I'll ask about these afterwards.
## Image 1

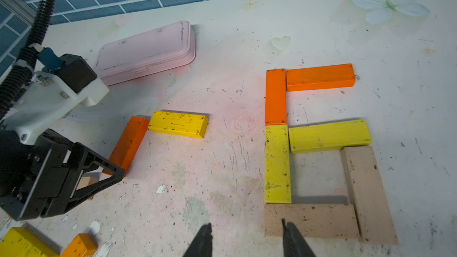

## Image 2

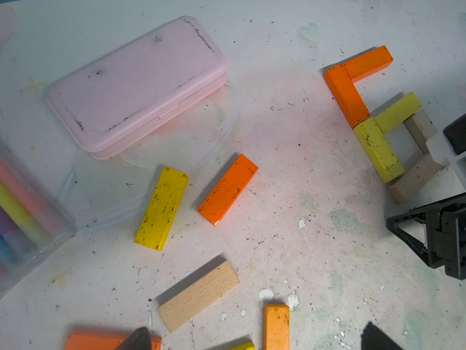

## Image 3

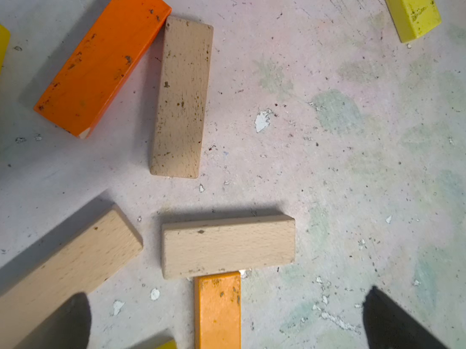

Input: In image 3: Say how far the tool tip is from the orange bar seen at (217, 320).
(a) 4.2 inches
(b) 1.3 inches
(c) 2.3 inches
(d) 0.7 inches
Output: a
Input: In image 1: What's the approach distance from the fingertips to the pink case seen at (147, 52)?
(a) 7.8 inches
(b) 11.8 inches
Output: b
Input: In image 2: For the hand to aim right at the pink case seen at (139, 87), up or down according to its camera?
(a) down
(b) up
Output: b
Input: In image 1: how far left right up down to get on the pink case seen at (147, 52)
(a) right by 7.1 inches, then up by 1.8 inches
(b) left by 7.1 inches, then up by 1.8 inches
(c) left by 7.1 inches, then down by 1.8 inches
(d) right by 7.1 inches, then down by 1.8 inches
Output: b
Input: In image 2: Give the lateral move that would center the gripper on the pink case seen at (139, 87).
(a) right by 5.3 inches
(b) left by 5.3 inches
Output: b
